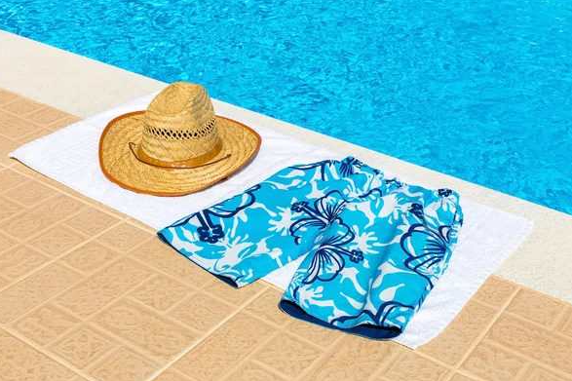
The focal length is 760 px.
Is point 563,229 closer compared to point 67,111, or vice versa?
point 563,229

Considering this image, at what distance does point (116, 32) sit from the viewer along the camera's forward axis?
5.23m

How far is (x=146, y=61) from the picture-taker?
491cm

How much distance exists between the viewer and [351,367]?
2173 mm

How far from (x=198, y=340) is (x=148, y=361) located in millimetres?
160

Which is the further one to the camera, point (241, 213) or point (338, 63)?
point (338, 63)

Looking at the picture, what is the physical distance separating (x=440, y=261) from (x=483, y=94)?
6.99ft

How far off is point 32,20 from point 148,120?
3.05 meters

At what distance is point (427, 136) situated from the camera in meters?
4.07

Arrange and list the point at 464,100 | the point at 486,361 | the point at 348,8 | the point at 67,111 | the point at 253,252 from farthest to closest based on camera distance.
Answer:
the point at 348,8, the point at 464,100, the point at 67,111, the point at 253,252, the point at 486,361

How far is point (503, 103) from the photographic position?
4.30 metres

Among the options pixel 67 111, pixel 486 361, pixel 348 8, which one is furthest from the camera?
pixel 348 8

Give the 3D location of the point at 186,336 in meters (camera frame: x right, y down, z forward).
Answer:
(-0.30, 0.44, 2.28)

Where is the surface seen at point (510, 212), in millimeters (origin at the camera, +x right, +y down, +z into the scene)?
(836, 84, 2849)

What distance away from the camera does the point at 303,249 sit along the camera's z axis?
2627 mm

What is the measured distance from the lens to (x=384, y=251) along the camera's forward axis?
2.52m

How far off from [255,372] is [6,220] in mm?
1213

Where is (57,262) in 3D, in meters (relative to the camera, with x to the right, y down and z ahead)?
(-0.77, 0.24, 2.59)

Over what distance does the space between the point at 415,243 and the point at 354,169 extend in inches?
19.9

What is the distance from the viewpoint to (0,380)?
2130 millimetres

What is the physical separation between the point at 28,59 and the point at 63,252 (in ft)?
6.12

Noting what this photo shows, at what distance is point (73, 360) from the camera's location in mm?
2199

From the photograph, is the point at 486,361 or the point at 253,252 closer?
the point at 486,361
